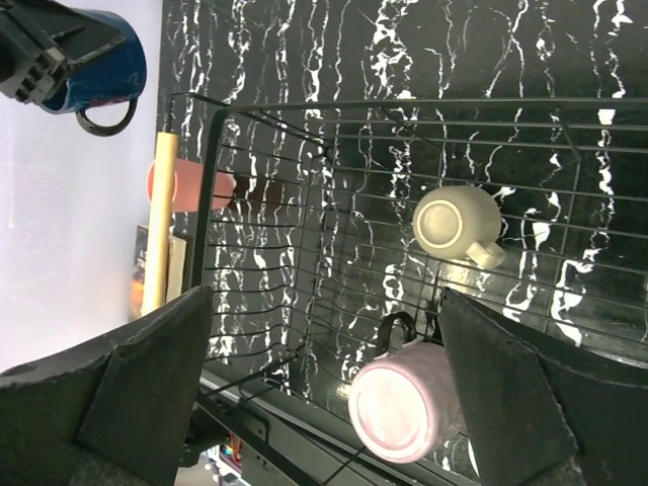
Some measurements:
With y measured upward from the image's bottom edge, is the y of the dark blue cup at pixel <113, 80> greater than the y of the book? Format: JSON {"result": "yes"}
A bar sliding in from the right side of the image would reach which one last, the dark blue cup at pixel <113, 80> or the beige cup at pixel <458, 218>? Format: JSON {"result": "the dark blue cup"}
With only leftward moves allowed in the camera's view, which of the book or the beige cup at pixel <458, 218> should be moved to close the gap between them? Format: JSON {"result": "the beige cup"}
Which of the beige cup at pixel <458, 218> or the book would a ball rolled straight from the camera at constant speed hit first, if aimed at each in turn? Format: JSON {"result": "the beige cup"}
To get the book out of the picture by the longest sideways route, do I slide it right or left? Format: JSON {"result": "right"}
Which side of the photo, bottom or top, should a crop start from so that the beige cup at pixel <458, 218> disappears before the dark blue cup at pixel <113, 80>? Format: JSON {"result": "bottom"}
